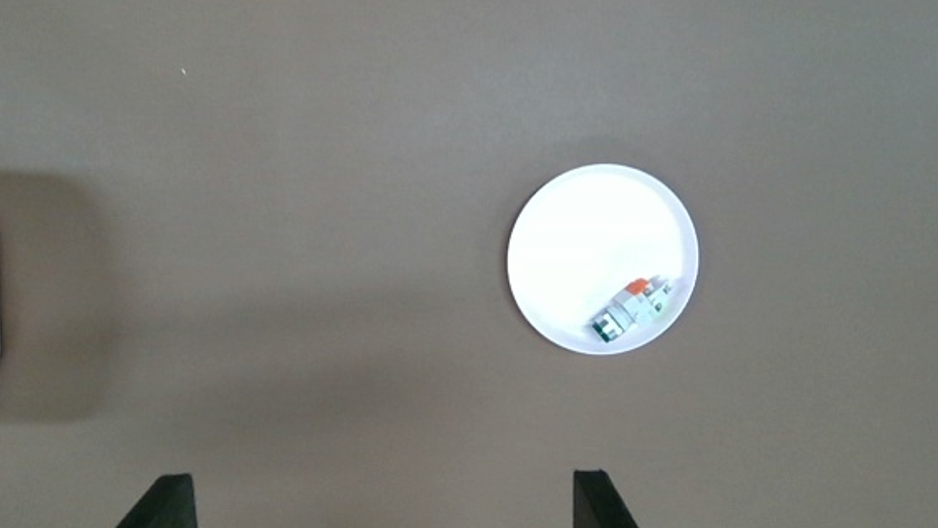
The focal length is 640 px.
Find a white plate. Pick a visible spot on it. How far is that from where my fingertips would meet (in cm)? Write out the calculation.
Where the fingertips would meet: at (385, 484), depth ≈ 16.4 cm
White plate: at (601, 227), depth ≈ 62.4 cm
Ahead = object depth − fingertip depth = 62.4 − 16.4 = 46.0 cm
Right of the fingertips ≈ 18.0 cm
Down from the fingertips ≈ -8.2 cm
Total distance = √(ahead² + right² + down²) = √(46.0² + 18.0² + (-8.2)²) = 50.1 cm
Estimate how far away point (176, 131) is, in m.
0.624
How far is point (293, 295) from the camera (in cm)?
64.0
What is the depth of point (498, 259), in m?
0.634
